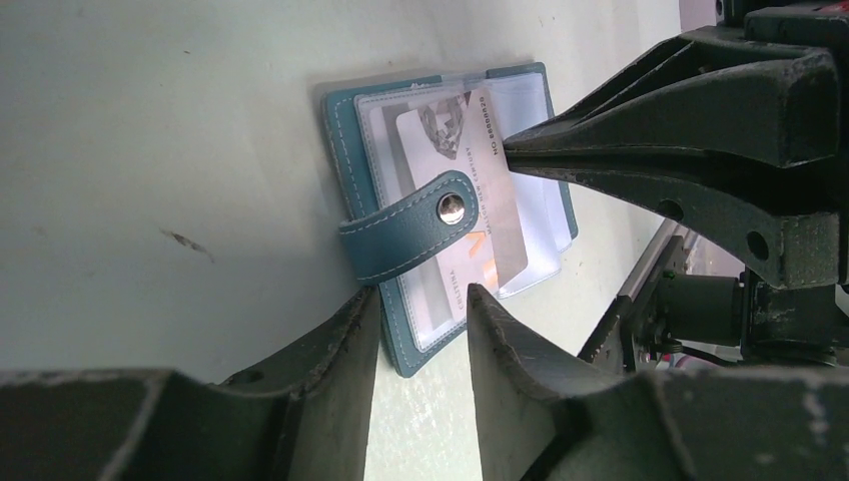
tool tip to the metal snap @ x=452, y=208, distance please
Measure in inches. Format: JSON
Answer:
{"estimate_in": 1.3}
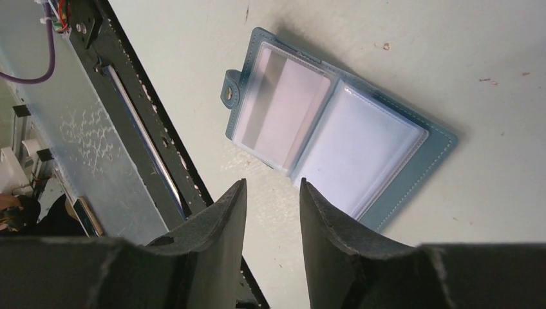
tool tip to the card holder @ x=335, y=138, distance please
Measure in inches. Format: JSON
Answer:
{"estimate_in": 2.8}
